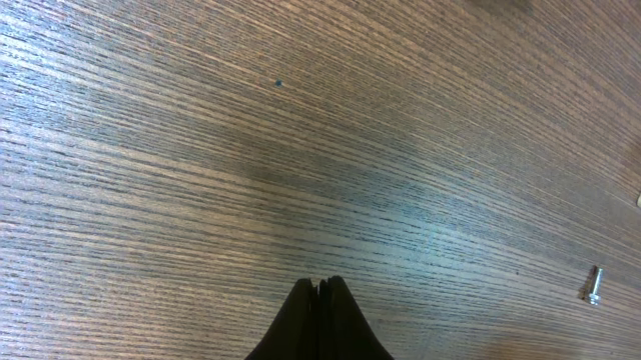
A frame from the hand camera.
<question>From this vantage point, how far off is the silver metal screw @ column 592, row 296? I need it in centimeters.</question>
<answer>19.9</answer>
